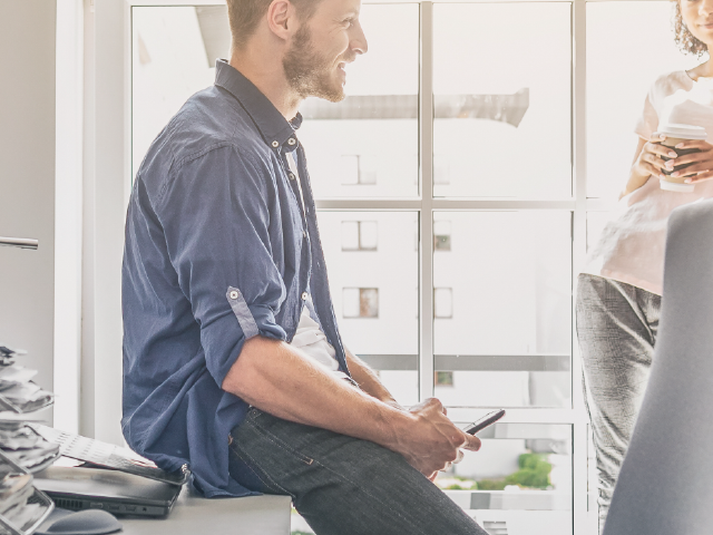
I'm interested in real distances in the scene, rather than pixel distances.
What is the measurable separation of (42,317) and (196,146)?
2.86ft

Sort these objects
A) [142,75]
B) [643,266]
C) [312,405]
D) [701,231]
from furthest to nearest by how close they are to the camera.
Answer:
[142,75], [643,266], [312,405], [701,231]

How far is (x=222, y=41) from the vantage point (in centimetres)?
244

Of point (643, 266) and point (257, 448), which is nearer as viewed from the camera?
point (257, 448)

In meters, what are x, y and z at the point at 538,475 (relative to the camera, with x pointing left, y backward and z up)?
(-0.43, -2.34, -0.49)

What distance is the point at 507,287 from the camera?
2.35m

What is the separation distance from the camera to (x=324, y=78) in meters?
1.75

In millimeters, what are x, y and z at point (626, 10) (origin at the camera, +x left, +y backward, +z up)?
(-659, -2375, 625)

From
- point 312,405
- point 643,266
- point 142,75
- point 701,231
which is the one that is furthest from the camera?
point 142,75

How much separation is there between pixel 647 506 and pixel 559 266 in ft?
4.77

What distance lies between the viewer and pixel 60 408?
2214mm

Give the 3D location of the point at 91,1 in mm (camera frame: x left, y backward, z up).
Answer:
(621, -2392, 629)

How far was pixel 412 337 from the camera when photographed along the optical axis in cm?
237

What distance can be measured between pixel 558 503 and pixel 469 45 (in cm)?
111

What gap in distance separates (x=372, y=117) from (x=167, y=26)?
0.55 m

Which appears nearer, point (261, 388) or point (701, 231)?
point (701, 231)

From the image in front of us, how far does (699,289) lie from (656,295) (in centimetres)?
117

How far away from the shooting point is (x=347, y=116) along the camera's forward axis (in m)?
2.38

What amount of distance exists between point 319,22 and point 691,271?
3.32 feet

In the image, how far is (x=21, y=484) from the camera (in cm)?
103

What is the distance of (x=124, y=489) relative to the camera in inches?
47.1

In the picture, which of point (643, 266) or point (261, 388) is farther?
point (643, 266)

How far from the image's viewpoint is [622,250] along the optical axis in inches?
81.0
